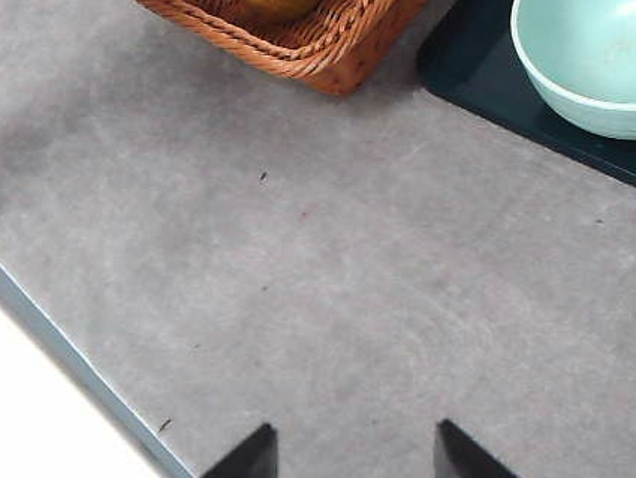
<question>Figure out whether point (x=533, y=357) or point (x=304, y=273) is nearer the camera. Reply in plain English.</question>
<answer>Between point (x=304, y=273) and point (x=533, y=357), the one closer to the camera is point (x=533, y=357).</answer>
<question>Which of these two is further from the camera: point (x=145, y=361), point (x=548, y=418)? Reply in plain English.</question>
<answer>Of point (x=145, y=361) and point (x=548, y=418), the one farther from the camera is point (x=145, y=361).</answer>
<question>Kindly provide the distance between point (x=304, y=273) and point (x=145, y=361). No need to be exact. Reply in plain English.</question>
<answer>The Euclidean distance from point (x=304, y=273) to point (x=145, y=361) measures 10 centimeters.</answer>
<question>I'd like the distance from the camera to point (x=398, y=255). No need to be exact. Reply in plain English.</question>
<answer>The distance from the camera to point (x=398, y=255) is 36 centimeters.</answer>
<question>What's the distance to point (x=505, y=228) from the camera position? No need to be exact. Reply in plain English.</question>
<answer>From the lens, point (x=505, y=228) is about 34 centimeters away.</answer>
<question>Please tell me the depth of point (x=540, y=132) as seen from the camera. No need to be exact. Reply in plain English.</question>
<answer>Seen from the camera, point (x=540, y=132) lies at a depth of 36 centimeters.</answer>
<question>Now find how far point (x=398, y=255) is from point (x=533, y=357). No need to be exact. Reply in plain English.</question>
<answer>distance from point (x=533, y=357) to point (x=398, y=255) is roughly 9 centimeters</answer>
